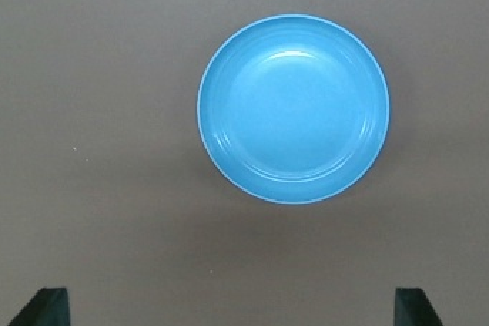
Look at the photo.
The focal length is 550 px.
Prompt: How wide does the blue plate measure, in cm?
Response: 19.8

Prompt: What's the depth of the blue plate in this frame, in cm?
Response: 58.2

